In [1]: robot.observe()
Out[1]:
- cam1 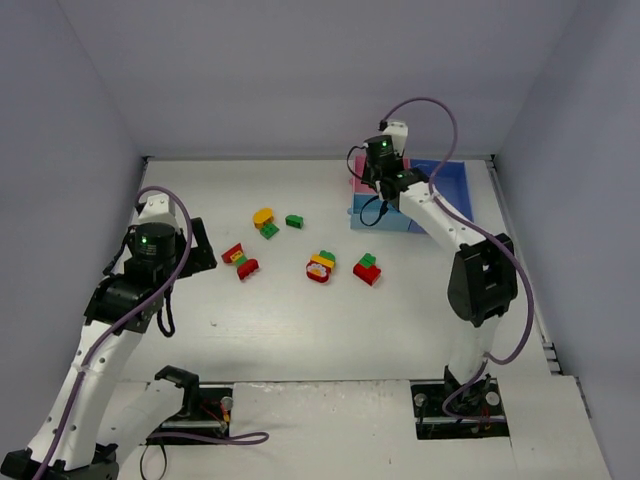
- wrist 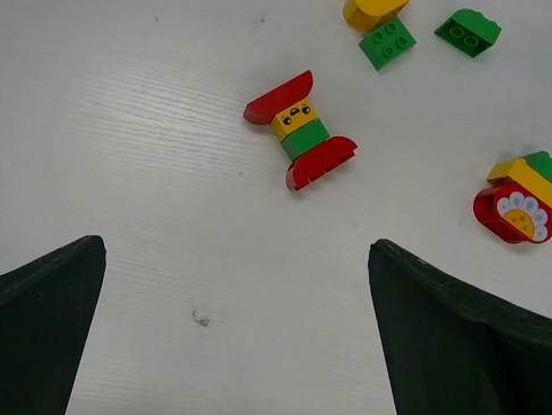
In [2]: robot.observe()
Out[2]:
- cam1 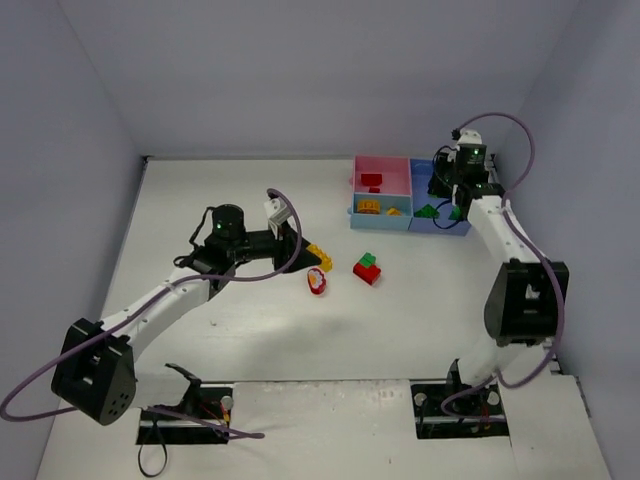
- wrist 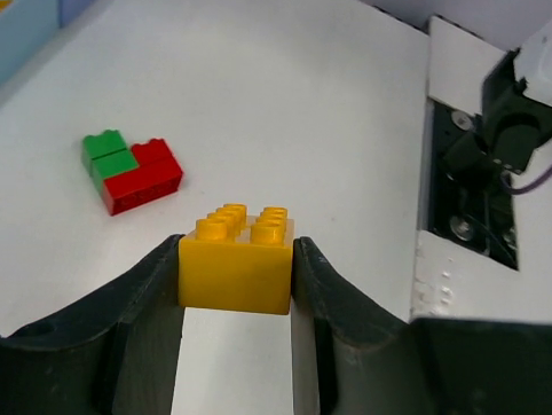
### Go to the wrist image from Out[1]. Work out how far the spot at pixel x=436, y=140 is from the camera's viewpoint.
42.7 centimetres

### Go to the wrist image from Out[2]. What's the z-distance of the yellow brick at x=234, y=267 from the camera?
11.9 centimetres

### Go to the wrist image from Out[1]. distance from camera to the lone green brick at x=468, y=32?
41.9 centimetres

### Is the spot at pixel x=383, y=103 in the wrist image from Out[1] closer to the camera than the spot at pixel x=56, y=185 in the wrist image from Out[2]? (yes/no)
no

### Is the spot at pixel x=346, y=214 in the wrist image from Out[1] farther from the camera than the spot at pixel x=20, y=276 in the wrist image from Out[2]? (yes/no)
yes

